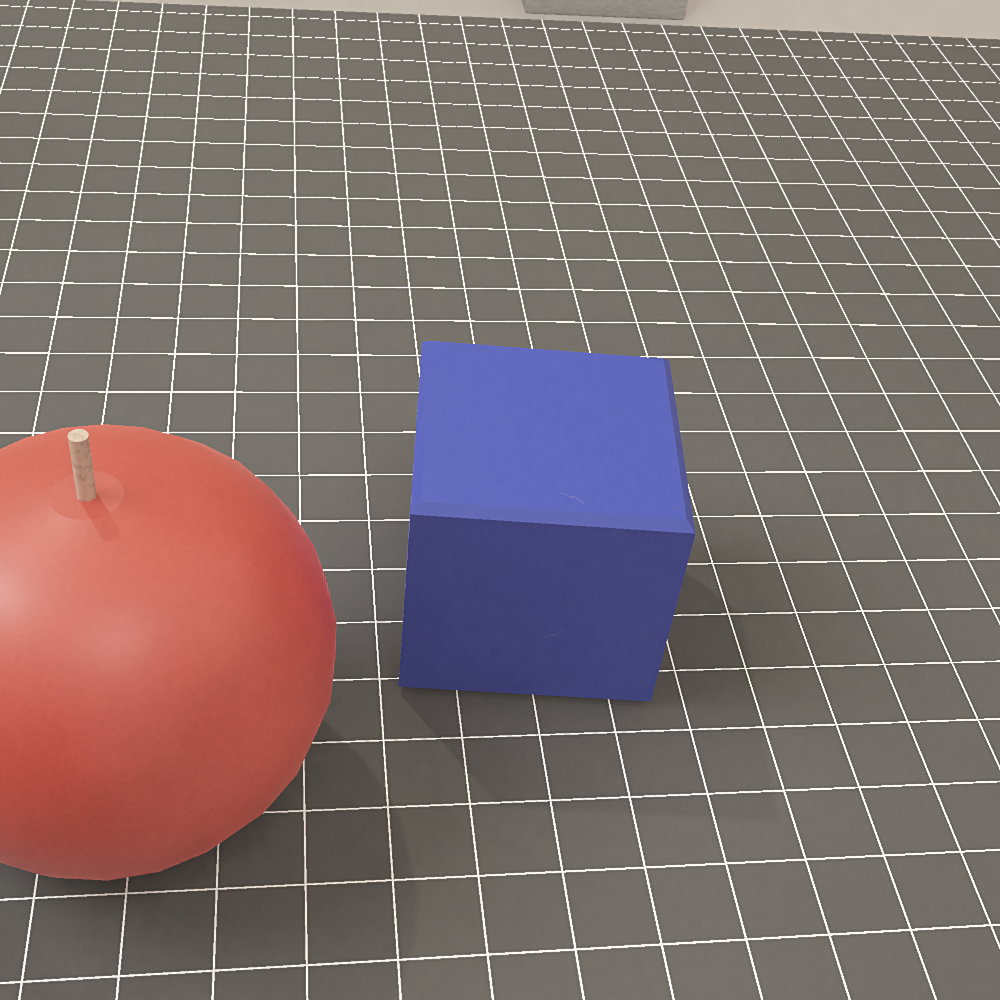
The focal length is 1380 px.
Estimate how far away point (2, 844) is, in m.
0.178
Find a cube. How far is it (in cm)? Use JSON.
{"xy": [543, 522], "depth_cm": 21.0}
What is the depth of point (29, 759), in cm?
16.9
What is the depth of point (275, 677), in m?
0.182
